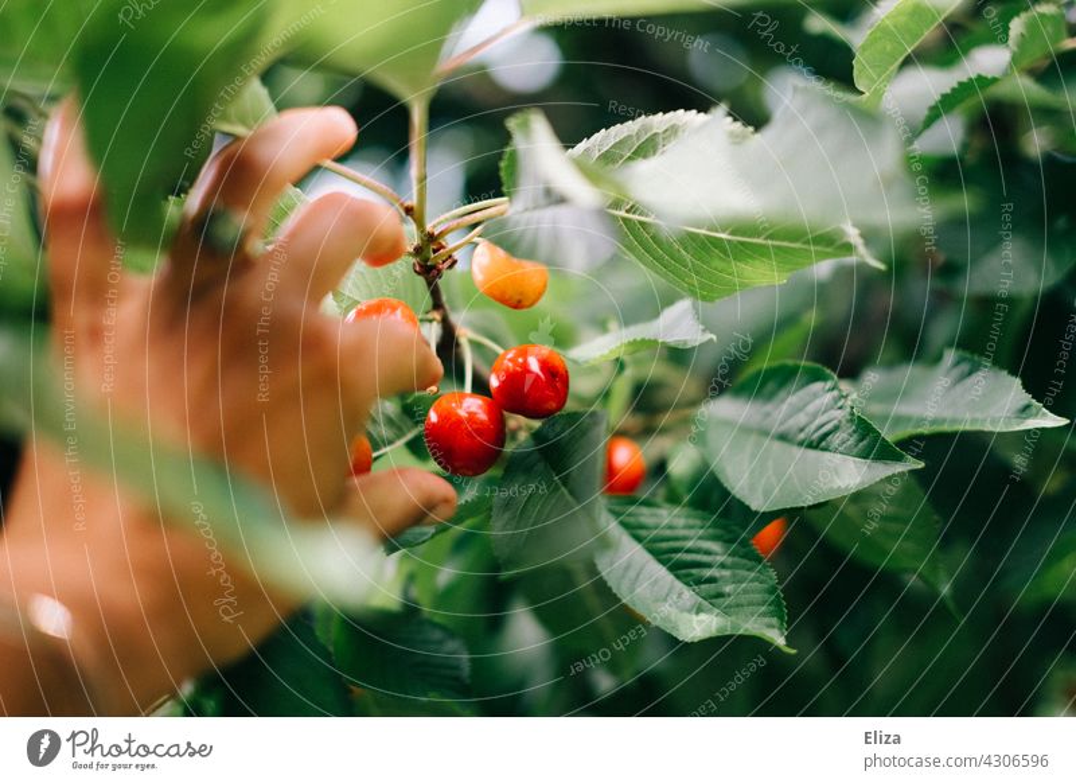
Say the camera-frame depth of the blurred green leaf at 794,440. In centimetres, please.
34.2 cm.
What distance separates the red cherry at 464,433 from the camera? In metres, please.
0.323 m.
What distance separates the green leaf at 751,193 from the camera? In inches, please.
11.6 in.
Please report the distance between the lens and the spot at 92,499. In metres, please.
0.325 m.
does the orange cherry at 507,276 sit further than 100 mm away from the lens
Yes.
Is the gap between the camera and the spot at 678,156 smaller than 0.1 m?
No.
